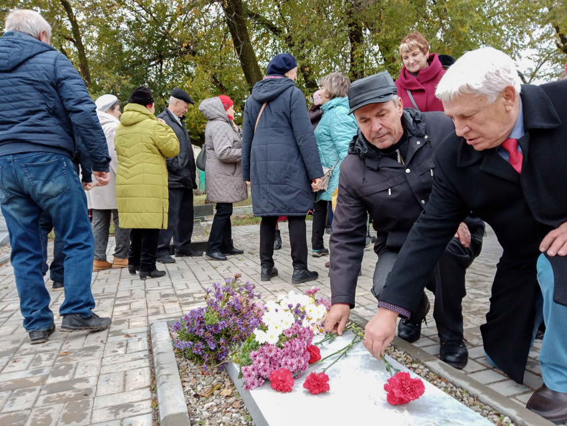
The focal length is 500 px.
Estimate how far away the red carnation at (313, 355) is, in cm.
268.2
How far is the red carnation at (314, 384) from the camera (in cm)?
234.6
